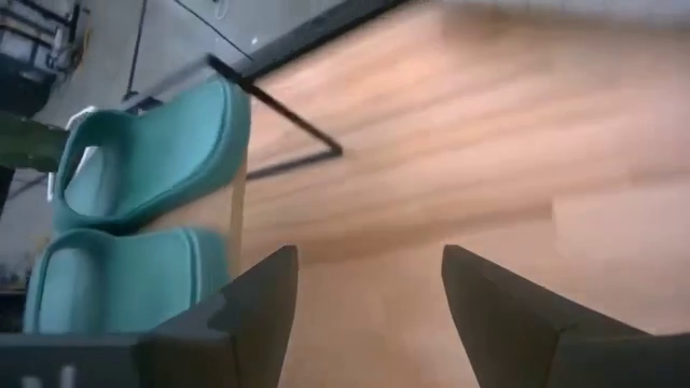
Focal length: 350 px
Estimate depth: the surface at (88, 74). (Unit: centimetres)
around 349.3 cm

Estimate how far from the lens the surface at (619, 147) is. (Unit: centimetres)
around 25.4 cm

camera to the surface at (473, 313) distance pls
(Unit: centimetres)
around 8.6 cm

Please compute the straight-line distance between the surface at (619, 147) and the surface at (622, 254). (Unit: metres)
around 0.079 m

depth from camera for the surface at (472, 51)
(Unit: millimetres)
around 337 mm

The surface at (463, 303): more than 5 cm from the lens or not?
yes

